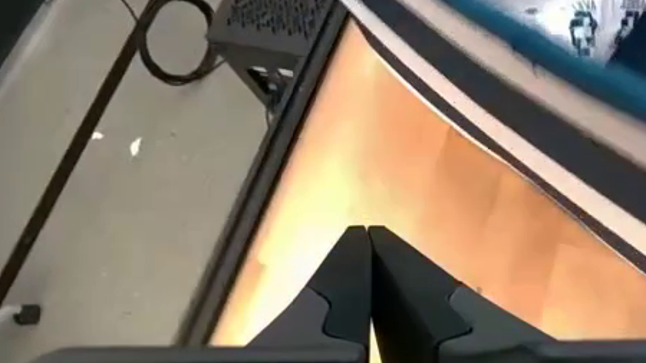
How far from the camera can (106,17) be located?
171.5 centimetres

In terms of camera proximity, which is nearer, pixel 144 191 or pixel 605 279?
pixel 605 279

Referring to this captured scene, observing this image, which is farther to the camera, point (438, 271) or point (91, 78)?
point (91, 78)

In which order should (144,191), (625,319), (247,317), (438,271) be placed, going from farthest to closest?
(144,191) → (247,317) → (625,319) → (438,271)

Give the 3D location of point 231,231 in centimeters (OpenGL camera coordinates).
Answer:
(-7.3, -4.0, -37.4)

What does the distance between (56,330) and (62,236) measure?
28.8 cm

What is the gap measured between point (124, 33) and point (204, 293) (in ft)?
5.168

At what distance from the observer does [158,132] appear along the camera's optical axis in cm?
148.6

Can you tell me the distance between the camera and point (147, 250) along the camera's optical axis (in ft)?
4.524

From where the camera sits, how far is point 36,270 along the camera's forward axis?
146.4cm

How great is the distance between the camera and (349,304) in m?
0.069

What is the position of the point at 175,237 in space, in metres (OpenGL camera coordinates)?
(-0.431, -0.163, -1.364)

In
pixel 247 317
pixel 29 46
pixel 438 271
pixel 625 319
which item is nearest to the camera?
pixel 438 271

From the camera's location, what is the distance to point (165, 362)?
36 millimetres

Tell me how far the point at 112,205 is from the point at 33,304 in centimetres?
37.4

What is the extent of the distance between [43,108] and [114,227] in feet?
1.969

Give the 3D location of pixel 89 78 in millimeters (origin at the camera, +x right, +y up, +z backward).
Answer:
(-841, 373, -1645)

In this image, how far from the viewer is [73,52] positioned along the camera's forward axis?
1.710 metres

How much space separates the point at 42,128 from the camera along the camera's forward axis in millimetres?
1637

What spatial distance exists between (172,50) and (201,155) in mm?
413

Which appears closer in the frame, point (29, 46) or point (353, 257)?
point (353, 257)

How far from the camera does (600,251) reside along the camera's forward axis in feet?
1.002

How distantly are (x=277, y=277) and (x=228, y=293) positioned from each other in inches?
1.64
